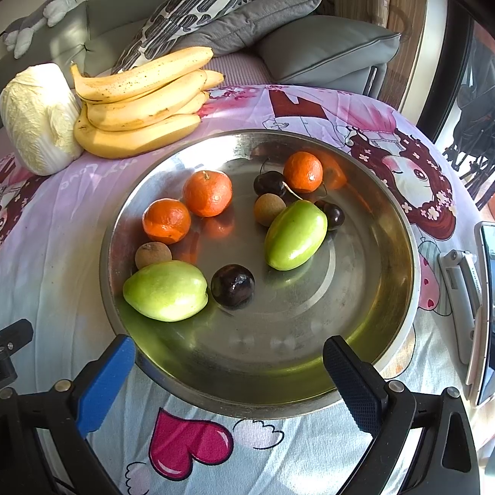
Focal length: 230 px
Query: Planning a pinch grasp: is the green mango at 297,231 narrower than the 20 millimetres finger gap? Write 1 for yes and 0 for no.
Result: 0
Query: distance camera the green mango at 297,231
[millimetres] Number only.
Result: 145
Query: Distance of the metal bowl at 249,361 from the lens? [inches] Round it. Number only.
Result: 6
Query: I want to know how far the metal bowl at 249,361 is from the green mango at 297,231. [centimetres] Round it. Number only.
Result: 9
